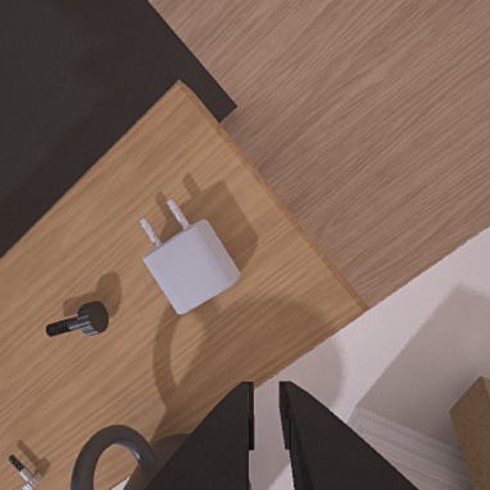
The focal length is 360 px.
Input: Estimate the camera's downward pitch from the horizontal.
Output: 77 deg
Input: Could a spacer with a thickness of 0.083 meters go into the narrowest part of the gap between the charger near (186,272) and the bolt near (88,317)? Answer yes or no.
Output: no
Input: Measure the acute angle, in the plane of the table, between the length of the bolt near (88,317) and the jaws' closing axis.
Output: 17 deg
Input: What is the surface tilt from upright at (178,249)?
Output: 90 deg
